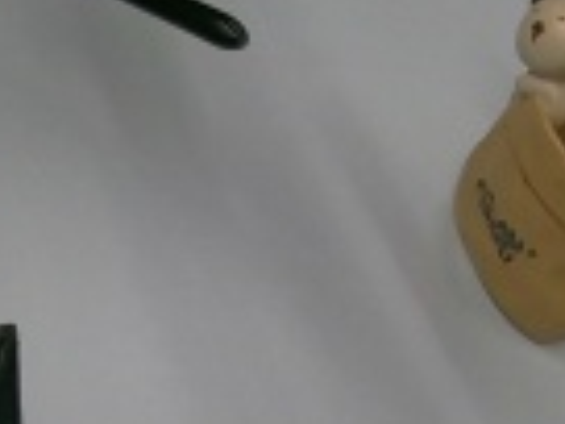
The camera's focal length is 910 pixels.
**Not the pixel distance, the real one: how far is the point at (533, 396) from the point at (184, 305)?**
12.5 centimeters

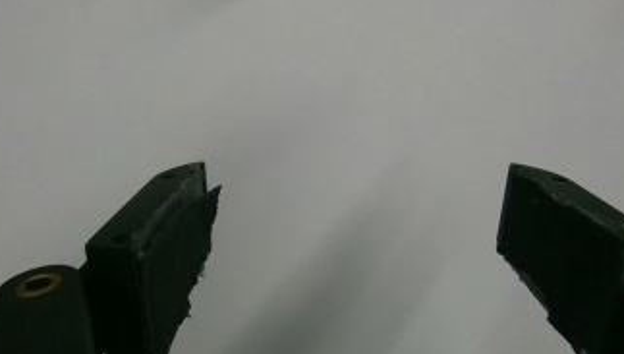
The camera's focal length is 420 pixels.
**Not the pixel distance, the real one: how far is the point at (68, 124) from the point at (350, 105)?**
13.2 centimeters

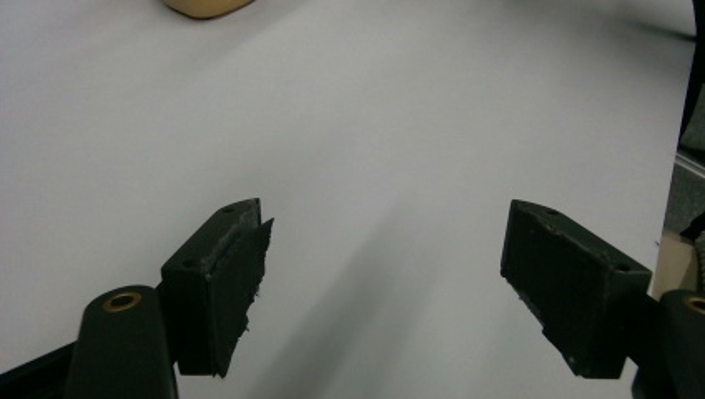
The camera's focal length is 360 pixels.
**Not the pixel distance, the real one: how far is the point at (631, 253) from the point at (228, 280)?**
22.5 centimeters

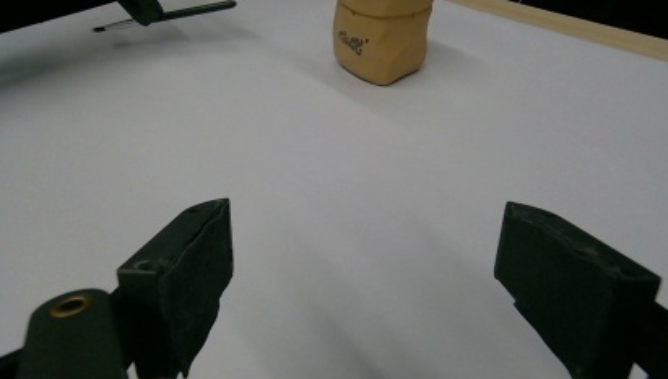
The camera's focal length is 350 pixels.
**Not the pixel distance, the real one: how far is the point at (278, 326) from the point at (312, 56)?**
26.9 centimeters

